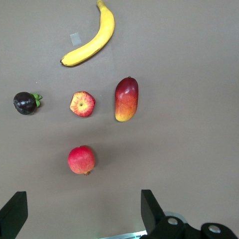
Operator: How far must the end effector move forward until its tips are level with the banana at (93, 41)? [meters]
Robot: 0.360 m
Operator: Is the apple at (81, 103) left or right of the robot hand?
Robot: left
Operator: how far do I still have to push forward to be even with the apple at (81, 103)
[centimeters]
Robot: 35.0 cm
